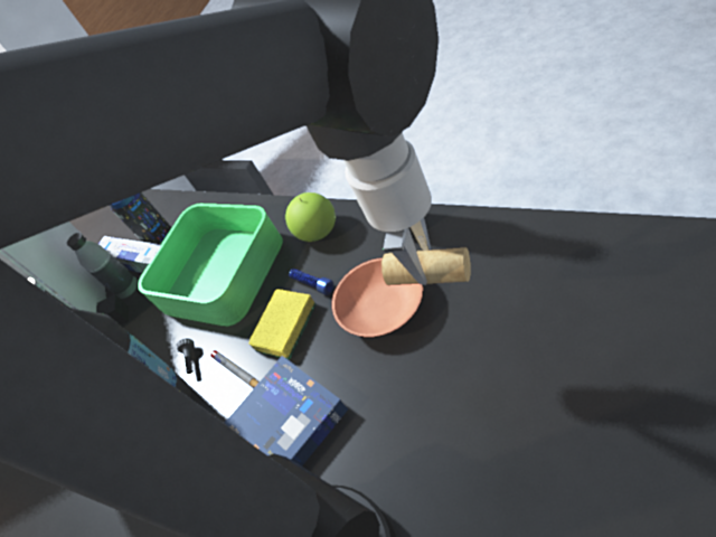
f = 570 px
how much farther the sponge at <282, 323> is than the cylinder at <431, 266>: 23.2cm
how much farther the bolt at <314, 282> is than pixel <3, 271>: 62.4cm
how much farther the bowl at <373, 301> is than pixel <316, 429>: 12.3cm
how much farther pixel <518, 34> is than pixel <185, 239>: 167.2cm
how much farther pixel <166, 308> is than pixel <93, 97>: 69.4cm
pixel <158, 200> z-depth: 119.8cm
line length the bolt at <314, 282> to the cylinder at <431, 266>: 30.6cm
